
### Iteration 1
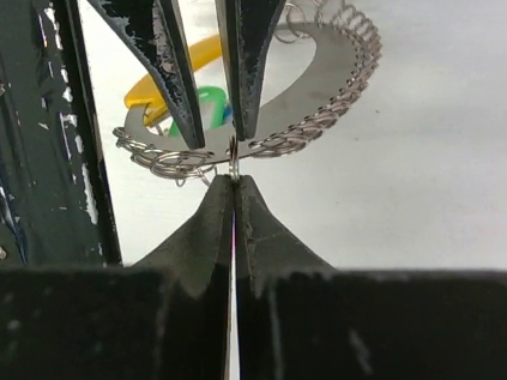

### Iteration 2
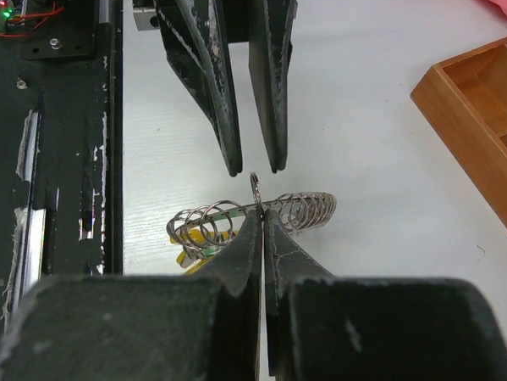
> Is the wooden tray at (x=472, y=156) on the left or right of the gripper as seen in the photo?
Right.
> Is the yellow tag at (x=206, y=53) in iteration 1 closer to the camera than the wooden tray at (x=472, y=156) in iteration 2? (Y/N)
Y.
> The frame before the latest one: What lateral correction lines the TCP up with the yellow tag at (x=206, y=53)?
Left: 1.6 cm.
